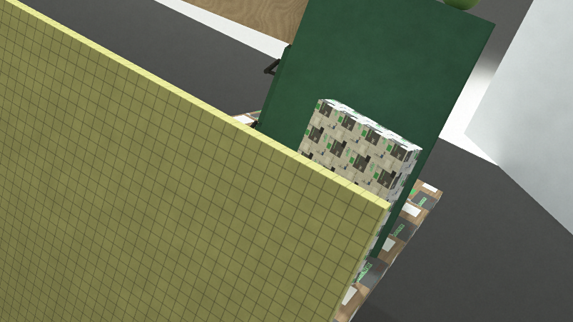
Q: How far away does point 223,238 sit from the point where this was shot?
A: The estimated depth of point 223,238 from the camera is 593 millimetres.
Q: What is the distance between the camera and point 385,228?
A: The distance from the camera to point 385,228 is 1084 millimetres.
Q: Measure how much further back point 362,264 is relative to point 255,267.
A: Along the optical axis, point 362,264 is offset behind point 255,267 by 382 millimetres.
